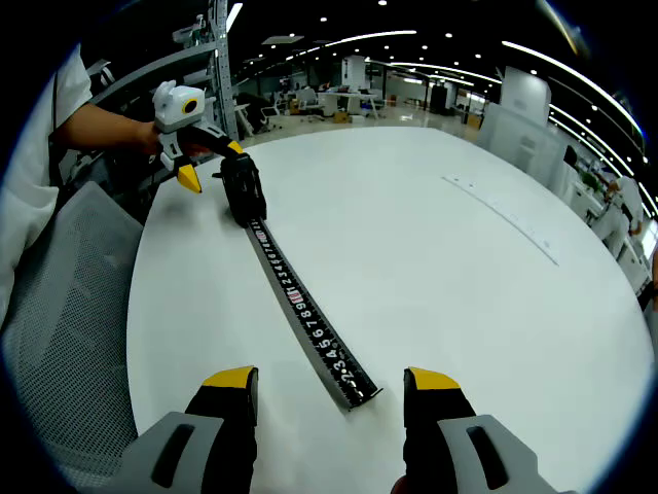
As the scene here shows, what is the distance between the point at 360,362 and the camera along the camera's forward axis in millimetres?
153

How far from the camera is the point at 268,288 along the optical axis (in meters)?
0.201

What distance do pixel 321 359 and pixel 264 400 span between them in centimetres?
5.4

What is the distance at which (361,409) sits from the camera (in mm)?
128

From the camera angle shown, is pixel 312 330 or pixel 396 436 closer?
pixel 396 436

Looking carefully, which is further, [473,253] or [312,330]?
[473,253]

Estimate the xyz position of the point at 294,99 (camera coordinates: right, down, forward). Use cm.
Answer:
(-88.5, -383.3, 408.0)

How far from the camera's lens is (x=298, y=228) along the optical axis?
0.847 ft

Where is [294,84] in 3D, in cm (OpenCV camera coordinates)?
(-99.8, -470.8, 436.5)

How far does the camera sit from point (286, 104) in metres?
4.295

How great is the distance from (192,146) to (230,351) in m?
0.341

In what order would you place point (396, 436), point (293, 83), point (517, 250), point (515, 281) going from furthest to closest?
point (293, 83) > point (517, 250) > point (515, 281) > point (396, 436)

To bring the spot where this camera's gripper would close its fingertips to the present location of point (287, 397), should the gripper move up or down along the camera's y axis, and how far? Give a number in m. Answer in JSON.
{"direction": "down", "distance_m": 0.038}

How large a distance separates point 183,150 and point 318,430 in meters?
0.433

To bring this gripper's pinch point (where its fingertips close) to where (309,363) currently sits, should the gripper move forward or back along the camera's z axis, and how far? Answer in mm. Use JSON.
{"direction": "forward", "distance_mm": 27}

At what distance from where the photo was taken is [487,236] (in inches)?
9.87

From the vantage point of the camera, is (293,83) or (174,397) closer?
(174,397)

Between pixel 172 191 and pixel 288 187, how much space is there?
1.038 feet

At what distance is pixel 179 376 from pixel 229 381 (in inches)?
4.31

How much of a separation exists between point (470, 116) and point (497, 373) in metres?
6.176

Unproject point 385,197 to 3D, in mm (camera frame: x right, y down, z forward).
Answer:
(78, -94, 304)

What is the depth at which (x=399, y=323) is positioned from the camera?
174mm

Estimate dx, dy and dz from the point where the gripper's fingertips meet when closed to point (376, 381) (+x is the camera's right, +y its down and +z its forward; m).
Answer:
(0.029, 0.028, 0.017)

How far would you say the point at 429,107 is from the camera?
14.170ft

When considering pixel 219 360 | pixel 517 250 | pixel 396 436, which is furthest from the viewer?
pixel 517 250

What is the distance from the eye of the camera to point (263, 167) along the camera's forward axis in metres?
0.442

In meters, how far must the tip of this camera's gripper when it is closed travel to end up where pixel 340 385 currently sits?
0.025
